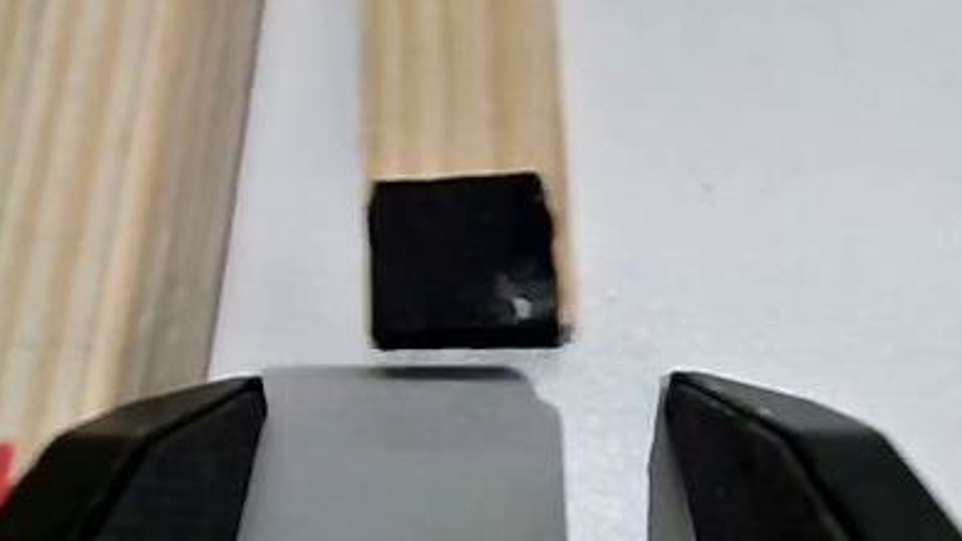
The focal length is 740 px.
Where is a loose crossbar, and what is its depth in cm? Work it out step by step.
Pixel: (458, 13)
Endpoints: (363, 35), (555, 27)
Size in the image = √((555 - 363)² + (35 - 27)²) = 192 px
Actual size ≈ 2.4 cm
Distance = focal length · actual size / size in the image = 740 · 2.4 / 192 = 9.2 cm
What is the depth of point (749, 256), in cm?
9.8
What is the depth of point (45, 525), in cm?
6.3
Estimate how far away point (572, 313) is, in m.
0.09
